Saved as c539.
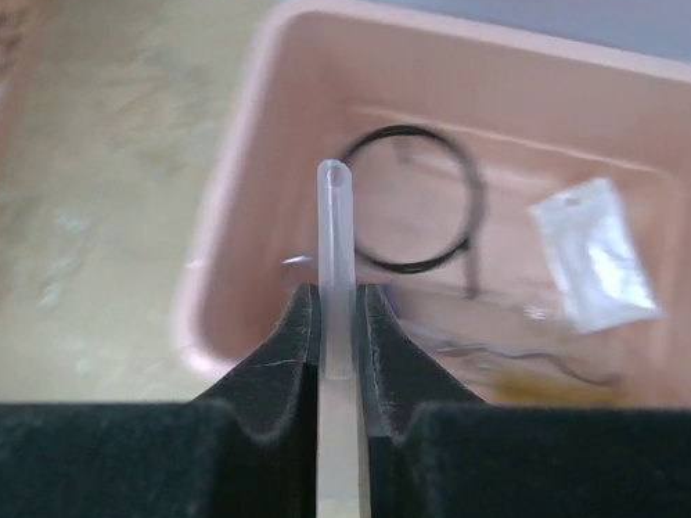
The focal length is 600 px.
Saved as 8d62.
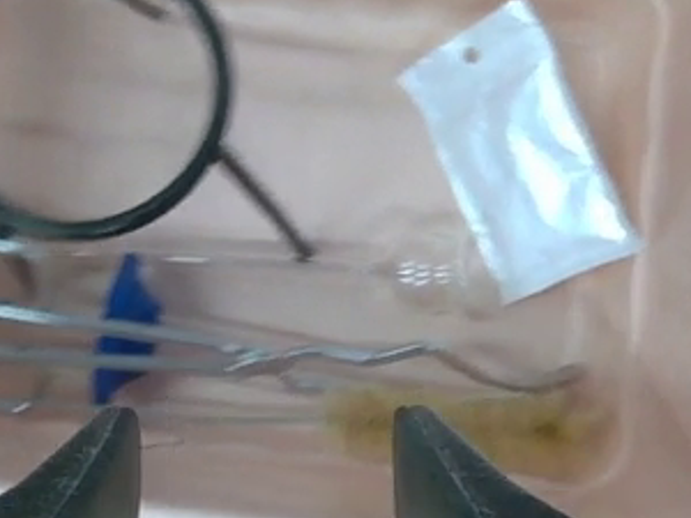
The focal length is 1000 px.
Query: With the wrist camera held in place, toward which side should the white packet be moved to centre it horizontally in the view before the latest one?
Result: Left
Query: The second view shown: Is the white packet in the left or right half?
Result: Right
